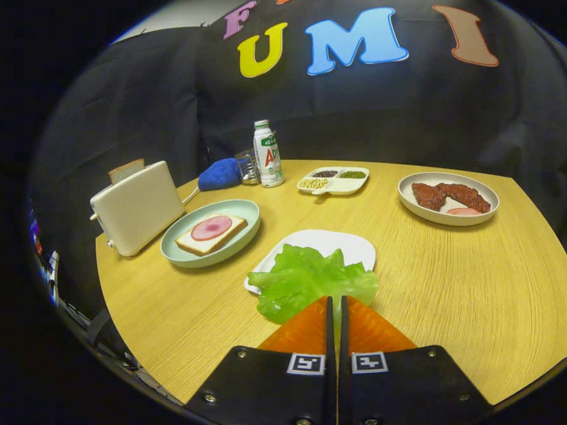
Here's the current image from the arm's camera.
Prompt: If you measured straight from the pale green plate @ (246, 213) to the white tray @ (339, 241) with a ruler, what would you get? [centimeters]
Response: 20.8

Prompt: How far away does the white tray @ (339, 241) sit from the point where this was shot? [centimeters]
Response: 29.4

Prompt: What is the distance between the camera and the round wooden table @ (468, 285)? [centimeters]
Response: 15.4

Prompt: Based on this photo, what's the distance between the leafy greens @ (307, 279) and the round wooden table @ (468, 285)? [centimeters]
Response: 18.6

Prompt: Is the pale green plate @ (246, 213) nearer to the camera than the leafy greens @ (307, 279), or the other way round?
Response: leafy greens

Prompt: Could you estimate how far the white bottle @ (268, 152) is from the camera? [centimeters]
Response: 53.2

Prompt: Tell me how far into the scene the spot at (466, 220) sits, measured from the camera. [centimeters]
Response: 23.4

Prompt: In this picture, how far from the camera is the spot at (282, 207)? [centimeters]
Response: 45.2

